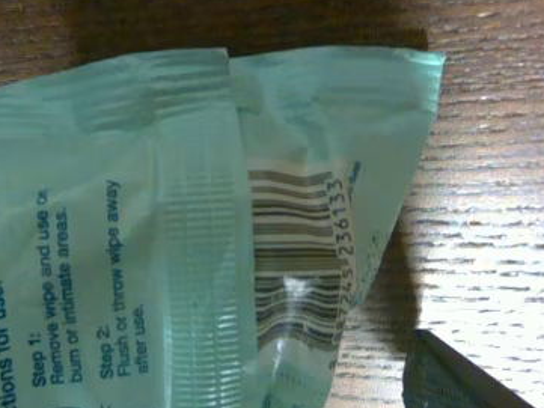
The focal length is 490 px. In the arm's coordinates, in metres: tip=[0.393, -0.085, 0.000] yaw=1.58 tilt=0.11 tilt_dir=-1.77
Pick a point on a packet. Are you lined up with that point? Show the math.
Packet: pixel (133, 214)
Where the gripper would land: (234, 324)
Offset right in the picture ≈ -0.010 m
Offset up in the picture ≈ 0.040 m
Picture right, in the arm's axes = (cos(yaw), sin(yaw)) = (cos(1.58), sin(1.58)) = (-0.009, 1.000)
Picture up, in the arm's axes = (-sin(yaw), cos(yaw)) = (-1.000, -0.009)
Move = offset right * picture right + offset up * picture up = -0.010 * (-0.009, 1.000) + 0.040 * (-1.000, -0.009) = (-0.040, -0.010) m
New position = tip + move = (0.393, -0.085) + (-0.040, -0.010) = (0.353, -0.095) m
Length of the move = sqrt((-0.040)^2 + (-0.010)^2) = 0.041 m
Lined up (within 0.02 m)? 0.041 >= 0.02, so no
